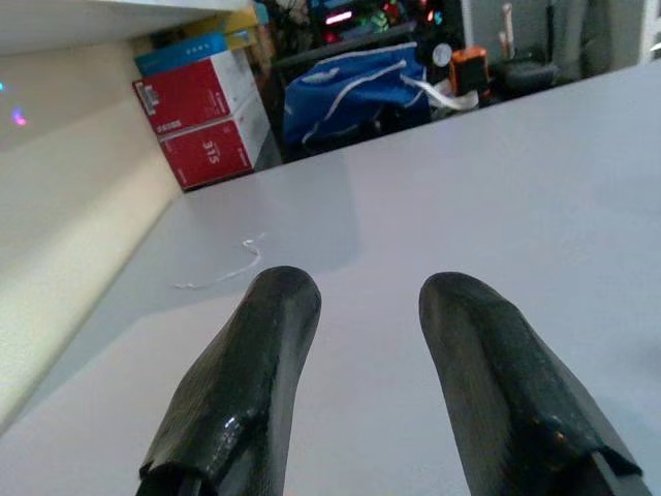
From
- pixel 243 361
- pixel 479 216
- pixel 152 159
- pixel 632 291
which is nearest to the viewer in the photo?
pixel 243 361

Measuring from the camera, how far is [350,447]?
233 mm

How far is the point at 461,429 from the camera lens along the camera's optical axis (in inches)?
3.18

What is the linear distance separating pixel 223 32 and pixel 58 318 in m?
0.654

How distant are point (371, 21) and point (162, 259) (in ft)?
3.215

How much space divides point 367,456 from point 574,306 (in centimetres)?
17.1

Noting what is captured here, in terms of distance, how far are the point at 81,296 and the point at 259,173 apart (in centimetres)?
36.9

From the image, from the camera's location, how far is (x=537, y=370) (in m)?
0.062

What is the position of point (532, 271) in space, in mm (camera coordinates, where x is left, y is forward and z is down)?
(-153, 324, 19)

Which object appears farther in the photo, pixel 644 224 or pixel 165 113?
pixel 165 113

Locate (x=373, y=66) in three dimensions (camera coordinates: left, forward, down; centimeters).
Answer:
(-7.2, 78.2, -33.5)

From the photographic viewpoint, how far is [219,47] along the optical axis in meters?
0.792

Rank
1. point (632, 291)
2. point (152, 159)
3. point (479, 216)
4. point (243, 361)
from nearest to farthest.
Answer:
point (243, 361) < point (632, 291) < point (479, 216) < point (152, 159)

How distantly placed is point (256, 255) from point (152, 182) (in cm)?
35.2

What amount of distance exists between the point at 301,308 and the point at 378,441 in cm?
17.6

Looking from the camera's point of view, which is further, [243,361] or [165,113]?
[165,113]

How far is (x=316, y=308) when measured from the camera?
100mm

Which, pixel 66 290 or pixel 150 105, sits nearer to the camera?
pixel 66 290

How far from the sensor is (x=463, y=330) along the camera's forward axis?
77 mm

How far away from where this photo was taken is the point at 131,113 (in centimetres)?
70.7

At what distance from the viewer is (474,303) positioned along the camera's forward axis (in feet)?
0.256

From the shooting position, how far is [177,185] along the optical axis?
0.804 meters

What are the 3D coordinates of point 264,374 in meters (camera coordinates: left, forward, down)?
(0.010, 0.062, 0.019)
